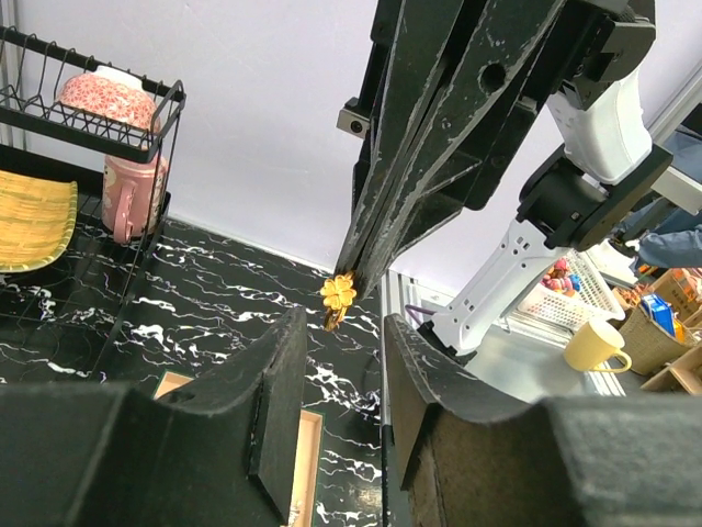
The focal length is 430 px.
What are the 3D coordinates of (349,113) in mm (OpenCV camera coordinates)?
(-2, -72, 200)

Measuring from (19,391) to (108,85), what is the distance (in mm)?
558

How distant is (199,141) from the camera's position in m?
0.763

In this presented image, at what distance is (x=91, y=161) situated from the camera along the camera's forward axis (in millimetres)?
752

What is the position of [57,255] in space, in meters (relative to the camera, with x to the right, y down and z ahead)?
(-0.381, -0.016, 0.547)

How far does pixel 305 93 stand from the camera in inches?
28.22

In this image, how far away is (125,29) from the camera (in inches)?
25.94

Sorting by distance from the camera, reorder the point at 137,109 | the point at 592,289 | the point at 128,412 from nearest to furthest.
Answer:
the point at 128,412
the point at 137,109
the point at 592,289

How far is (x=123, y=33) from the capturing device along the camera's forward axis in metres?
0.663

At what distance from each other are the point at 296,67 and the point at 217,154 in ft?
0.698

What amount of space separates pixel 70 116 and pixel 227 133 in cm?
30.0

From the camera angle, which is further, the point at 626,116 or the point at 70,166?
the point at 70,166

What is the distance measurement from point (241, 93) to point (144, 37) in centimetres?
16.6

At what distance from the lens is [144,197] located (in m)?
0.634

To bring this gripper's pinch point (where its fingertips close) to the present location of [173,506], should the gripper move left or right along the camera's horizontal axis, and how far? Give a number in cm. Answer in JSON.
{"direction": "left", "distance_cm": 1.6}

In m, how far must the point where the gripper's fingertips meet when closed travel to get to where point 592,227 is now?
0.392

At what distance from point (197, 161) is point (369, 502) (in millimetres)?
629

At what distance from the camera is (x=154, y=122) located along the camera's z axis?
0.477 meters

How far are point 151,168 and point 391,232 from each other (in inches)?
22.88

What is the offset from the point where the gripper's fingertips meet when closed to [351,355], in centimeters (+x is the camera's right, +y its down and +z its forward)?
(0.0, 12.5, 55.7)

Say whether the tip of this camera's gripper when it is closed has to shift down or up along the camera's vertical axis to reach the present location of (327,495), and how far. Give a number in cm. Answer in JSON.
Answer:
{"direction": "down", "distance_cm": 25.7}

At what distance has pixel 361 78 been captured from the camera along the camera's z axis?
2.296 ft

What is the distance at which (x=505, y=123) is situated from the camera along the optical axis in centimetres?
16.4

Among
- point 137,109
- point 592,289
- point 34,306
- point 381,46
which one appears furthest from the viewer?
point 592,289

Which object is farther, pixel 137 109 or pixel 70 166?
pixel 70 166

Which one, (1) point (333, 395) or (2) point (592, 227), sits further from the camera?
(1) point (333, 395)

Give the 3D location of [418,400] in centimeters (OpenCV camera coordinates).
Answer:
(1.1, 2.3, 7.4)
